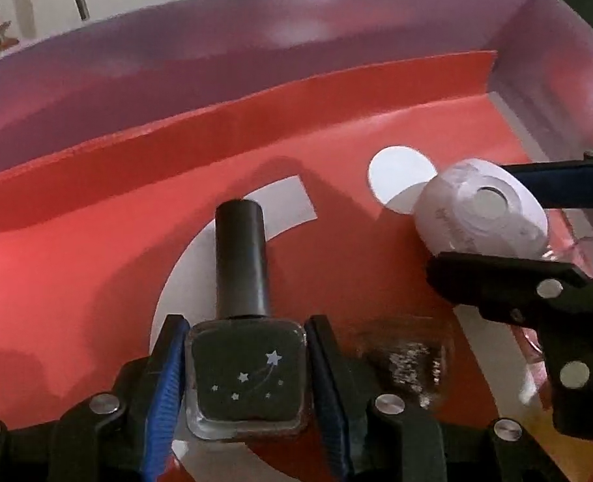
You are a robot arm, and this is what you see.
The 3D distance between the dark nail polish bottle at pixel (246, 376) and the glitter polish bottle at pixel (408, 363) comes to 4.6 cm.
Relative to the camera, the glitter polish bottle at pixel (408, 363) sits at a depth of 10.9 cm.
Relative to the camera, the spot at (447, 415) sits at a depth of 12.6 cm.
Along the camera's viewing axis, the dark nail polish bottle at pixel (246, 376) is 10.1 cm out.
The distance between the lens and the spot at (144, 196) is 14.3 cm.
